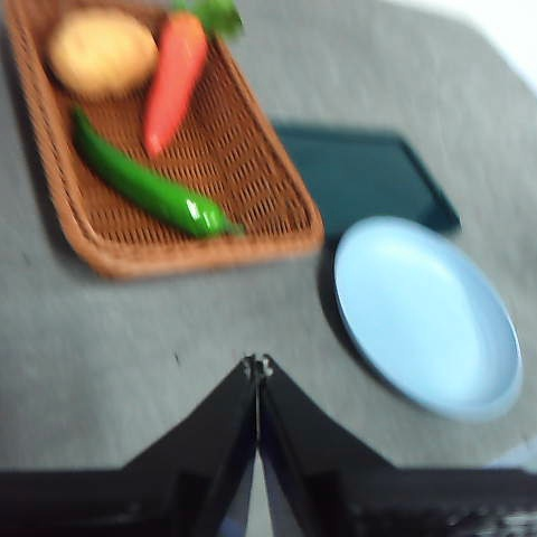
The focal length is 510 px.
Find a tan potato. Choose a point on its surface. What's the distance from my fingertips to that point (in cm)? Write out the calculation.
Where the fingertips would meet: pixel (257, 371), depth ~ 13.3 cm
Tan potato: pixel (101, 50), depth ~ 39.8 cm
Forward = object depth - fingertip depth = 39.8 - 13.3 = 26.5 cm
Right of the fingertips ~ -12.2 cm
Down from the fingertips ~ -19.7 cm
Total distance = sqrt(forward**2 + right**2 + down**2) = sqrt(26.5**2 + (-12.2)**2 + (-19.7)**2) = 35.2 cm
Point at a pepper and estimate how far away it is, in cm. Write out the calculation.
Position in the image: (171, 201)
Edge pixels: (74, 132), (220, 234)
Apparent size = sqrt((220 - 74)**2 + (234 - 132)**2) = 178 px
Actual size ~ 14.0 cm
Distance from the camera = focal length * actual size / apparent size = 510 * 14.0 / 178 = 40.1 cm
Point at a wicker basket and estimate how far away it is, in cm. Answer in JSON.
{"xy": [225, 153], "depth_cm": 45.3}
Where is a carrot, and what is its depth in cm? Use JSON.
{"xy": [188, 27], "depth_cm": 45.0}
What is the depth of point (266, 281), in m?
0.420
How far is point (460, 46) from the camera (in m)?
0.943
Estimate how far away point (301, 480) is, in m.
0.076
